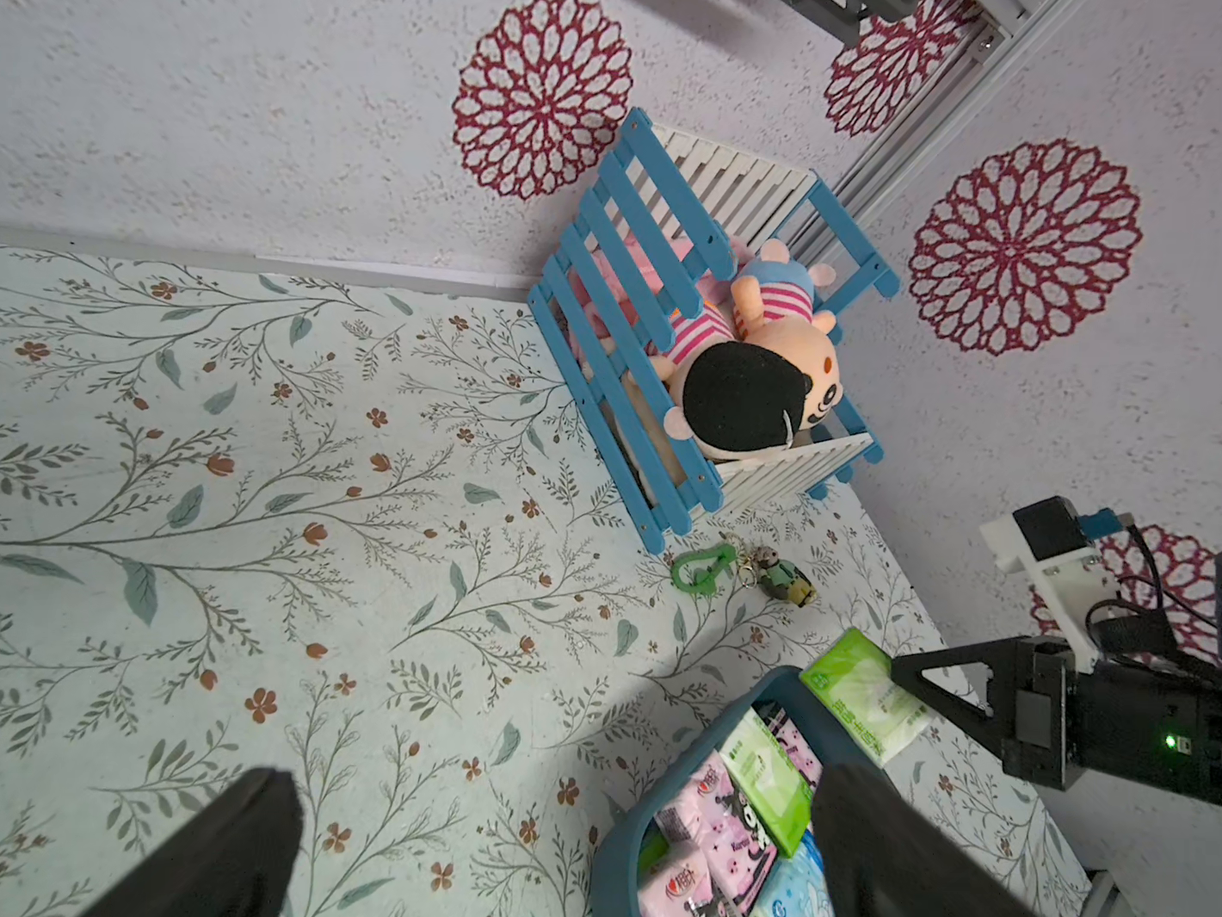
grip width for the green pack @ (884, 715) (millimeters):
48
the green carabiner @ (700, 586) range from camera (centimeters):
54
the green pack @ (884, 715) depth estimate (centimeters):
41
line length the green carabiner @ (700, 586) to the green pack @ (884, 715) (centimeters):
17
